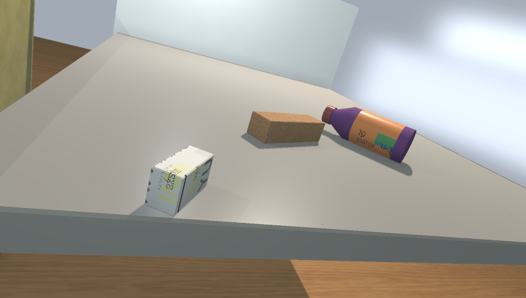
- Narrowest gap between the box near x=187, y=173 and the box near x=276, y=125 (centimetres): 15
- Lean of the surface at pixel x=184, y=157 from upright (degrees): 90
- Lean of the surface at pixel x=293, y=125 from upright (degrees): 1
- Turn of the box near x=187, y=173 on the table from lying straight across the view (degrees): 76
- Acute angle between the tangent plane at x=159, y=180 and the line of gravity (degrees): 0
